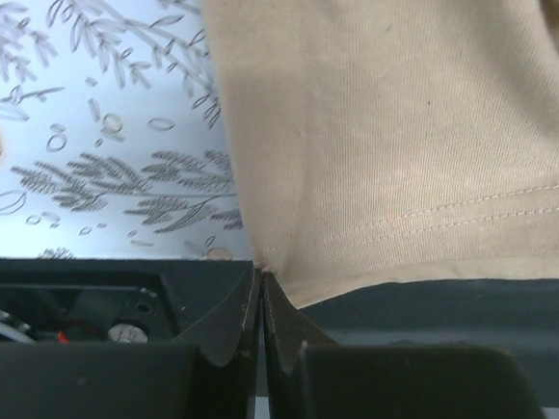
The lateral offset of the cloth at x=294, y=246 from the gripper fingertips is 1.4 centimetres right.
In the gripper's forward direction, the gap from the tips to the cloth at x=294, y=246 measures 1.2 centimetres.
